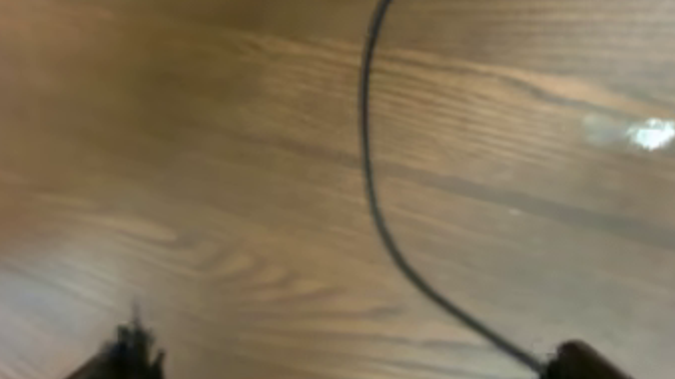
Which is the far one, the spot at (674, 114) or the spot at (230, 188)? spot at (230, 188)
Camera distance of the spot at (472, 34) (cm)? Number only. 38.7
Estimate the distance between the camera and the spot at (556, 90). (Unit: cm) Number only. 36.6
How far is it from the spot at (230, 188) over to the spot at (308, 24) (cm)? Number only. 13.4
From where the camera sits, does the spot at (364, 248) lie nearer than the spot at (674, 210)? No.
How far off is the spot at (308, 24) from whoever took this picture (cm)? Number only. 44.0
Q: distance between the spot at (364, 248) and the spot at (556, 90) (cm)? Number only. 16.1
